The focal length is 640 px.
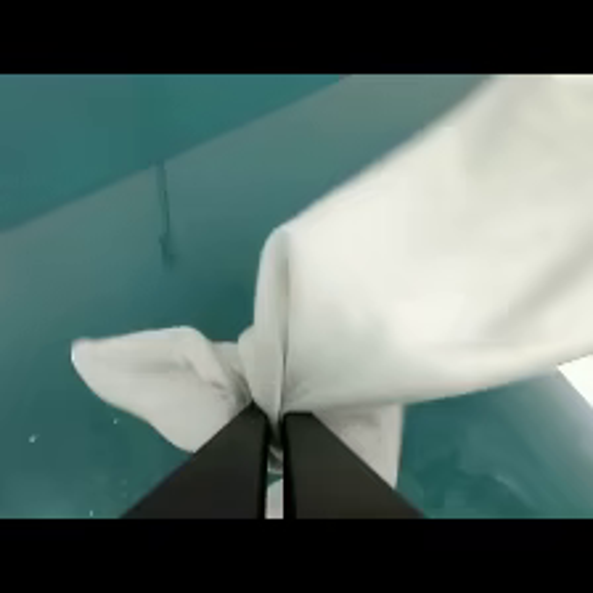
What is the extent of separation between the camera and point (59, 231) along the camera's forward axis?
0.70 metres

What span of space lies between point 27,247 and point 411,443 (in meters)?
0.46

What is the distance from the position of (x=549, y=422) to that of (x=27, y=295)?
0.56 m

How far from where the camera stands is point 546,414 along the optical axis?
0.65 meters

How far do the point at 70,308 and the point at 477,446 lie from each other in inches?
17.30

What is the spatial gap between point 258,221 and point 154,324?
0.555 ft

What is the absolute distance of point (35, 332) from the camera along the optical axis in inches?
25.59

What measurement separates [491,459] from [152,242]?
0.42 metres

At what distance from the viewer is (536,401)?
0.66 meters

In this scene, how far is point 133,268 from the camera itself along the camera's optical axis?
691 mm

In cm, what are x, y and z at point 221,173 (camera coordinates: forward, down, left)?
(75.2, -15.8, 6.5)

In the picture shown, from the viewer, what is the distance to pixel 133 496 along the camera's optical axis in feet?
1.93

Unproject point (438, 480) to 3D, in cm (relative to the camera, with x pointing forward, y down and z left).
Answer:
(61.7, 16.9, -15.7)

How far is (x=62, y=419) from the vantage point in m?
0.61

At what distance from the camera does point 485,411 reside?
648mm

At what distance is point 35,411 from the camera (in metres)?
0.61

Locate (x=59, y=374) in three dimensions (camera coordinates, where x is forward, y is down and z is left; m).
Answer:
(0.633, 0.067, 0.216)

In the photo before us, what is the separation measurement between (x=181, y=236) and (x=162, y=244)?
2.3 centimetres
